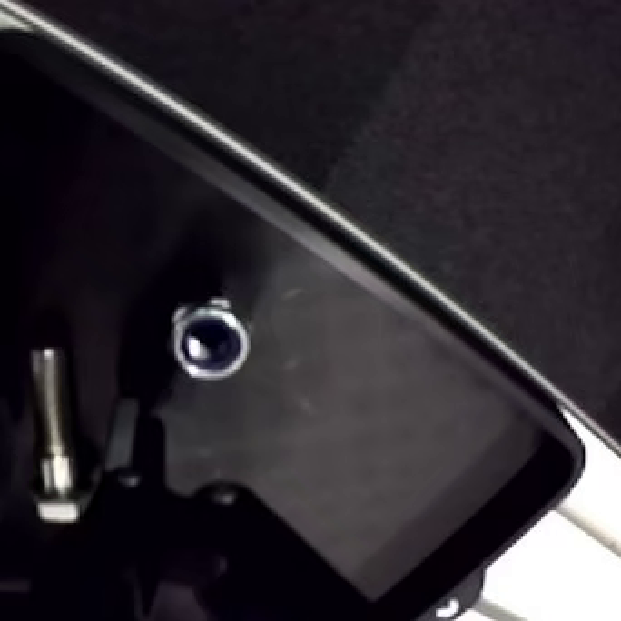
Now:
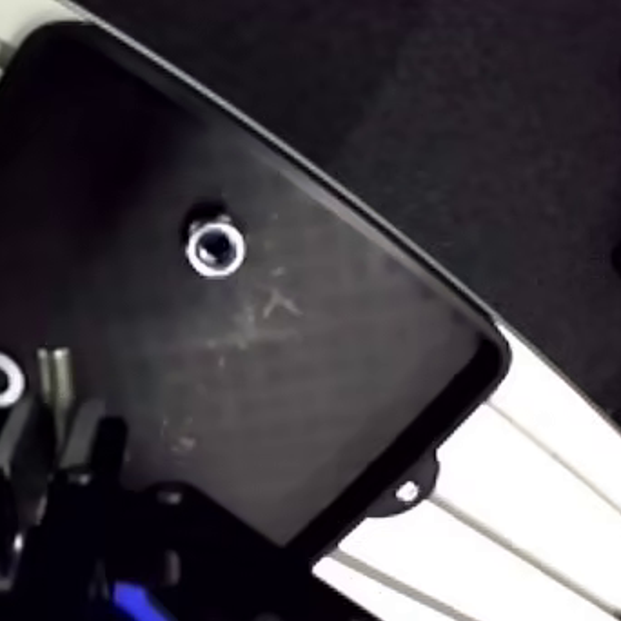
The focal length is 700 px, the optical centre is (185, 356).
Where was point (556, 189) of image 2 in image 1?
[572, 189]
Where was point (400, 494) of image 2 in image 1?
[440, 614]
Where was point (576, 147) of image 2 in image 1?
[592, 145]
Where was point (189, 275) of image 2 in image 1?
[176, 373]
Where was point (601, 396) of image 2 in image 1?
[617, 401]
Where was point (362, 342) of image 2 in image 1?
[397, 444]
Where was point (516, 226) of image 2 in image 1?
[530, 227]
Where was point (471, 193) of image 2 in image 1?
[483, 194]
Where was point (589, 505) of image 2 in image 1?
out of view
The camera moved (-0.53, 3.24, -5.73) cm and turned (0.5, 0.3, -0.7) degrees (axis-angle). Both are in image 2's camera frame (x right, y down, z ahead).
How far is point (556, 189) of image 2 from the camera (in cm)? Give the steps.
Same point in image 1: (572, 189)
Lens distortion: too large to triangulate
Depth ≈ 114.5 cm
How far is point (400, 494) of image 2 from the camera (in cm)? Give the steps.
Same point in image 1: (440, 614)
Lens distortion: too large to triangulate
Depth ≈ 27.1 cm
